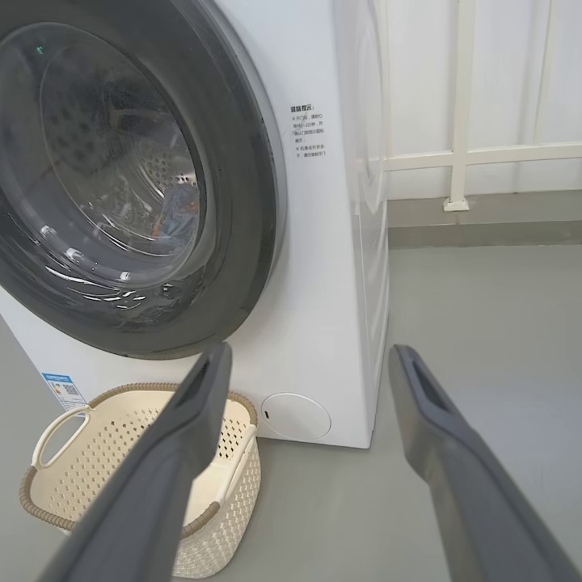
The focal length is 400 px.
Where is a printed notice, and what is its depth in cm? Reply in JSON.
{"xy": [307, 118], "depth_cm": 35.5}
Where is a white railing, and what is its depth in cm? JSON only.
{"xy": [529, 150], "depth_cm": 108.9}
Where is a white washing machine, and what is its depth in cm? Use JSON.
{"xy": [166, 91], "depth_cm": 34.7}
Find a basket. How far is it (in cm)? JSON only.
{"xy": [62, 482], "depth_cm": 53.3}
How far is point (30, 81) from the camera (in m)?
0.453
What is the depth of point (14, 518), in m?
0.587
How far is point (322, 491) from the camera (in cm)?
54.7
